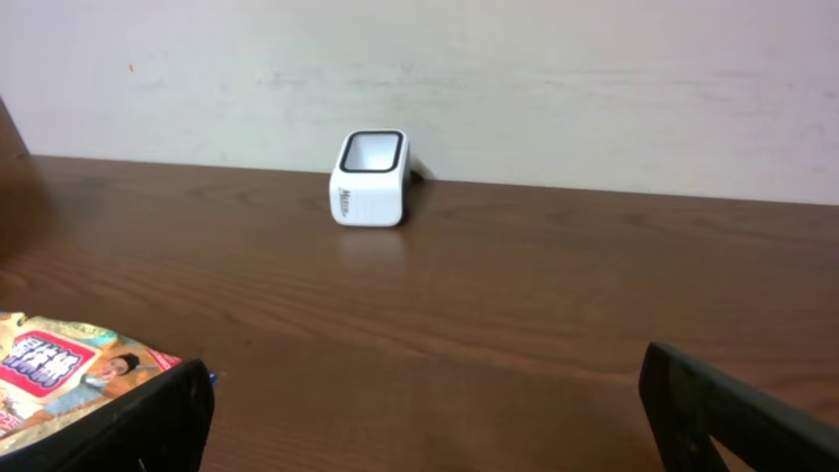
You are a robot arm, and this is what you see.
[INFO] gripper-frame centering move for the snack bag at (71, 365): 9.5in left, 5.3in down
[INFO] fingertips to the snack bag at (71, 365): 12.5in
